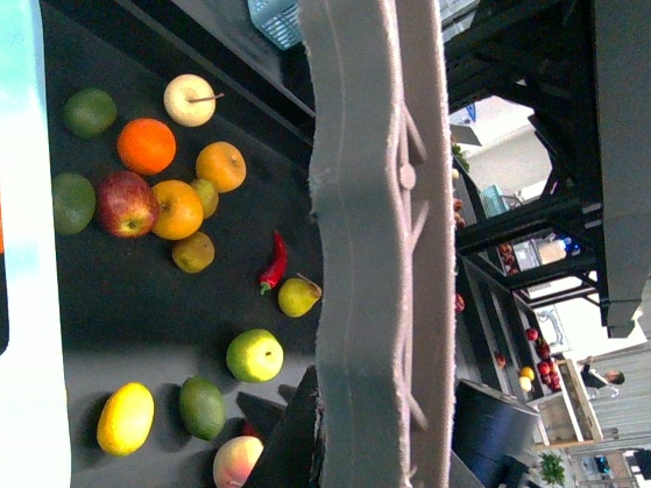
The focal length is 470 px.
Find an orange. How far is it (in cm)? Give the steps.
Pixel: (147, 145)
Edge pixels: (120, 133), (172, 159)
Size in the image = sqrt((172 - 120)^2 + (159 - 133)^2) = 58 px
True size ≈ 7.5 cm
Distance from the camera = focal length * true size / size in the image = 470 * 7.5 / 58 = 60.8 cm
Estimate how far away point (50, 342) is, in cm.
20.6
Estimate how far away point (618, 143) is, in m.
0.522
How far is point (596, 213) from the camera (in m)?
0.776
